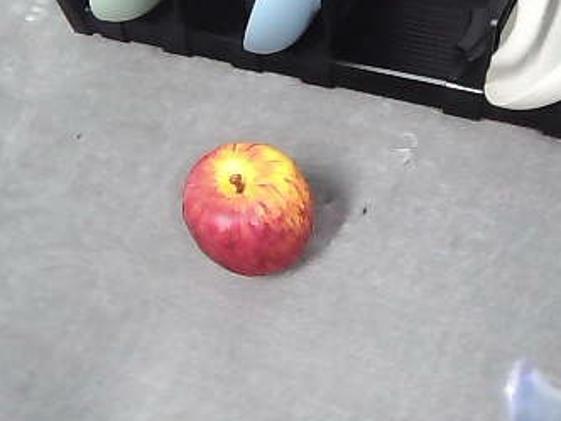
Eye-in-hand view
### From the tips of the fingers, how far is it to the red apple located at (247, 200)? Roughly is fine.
About 11 inches.

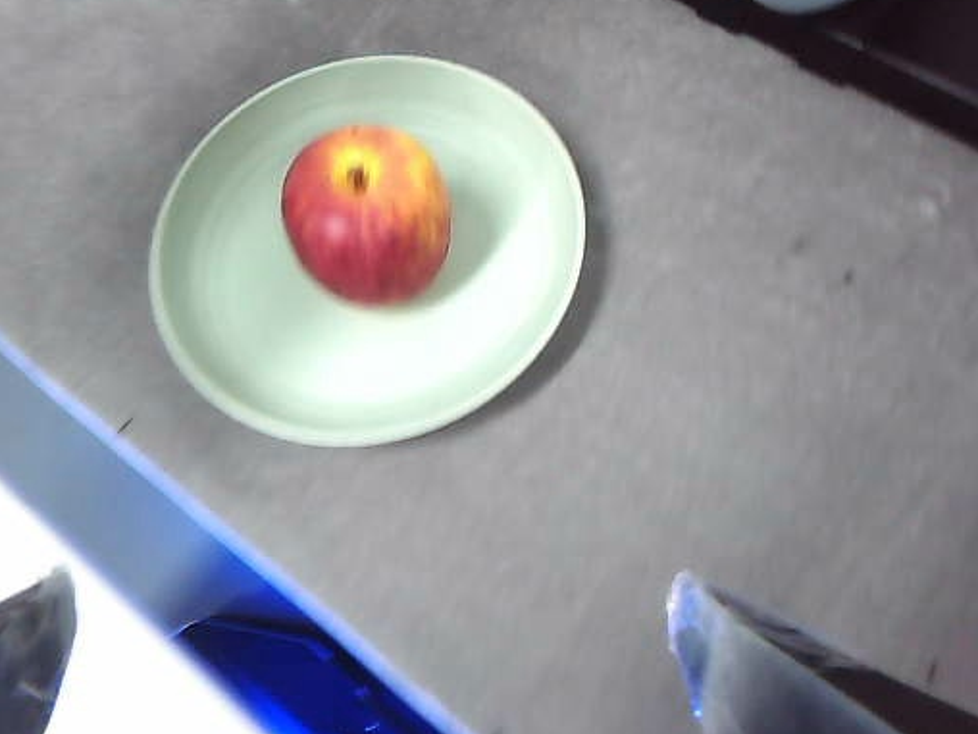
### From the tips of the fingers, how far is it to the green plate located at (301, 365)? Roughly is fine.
About 11 inches.

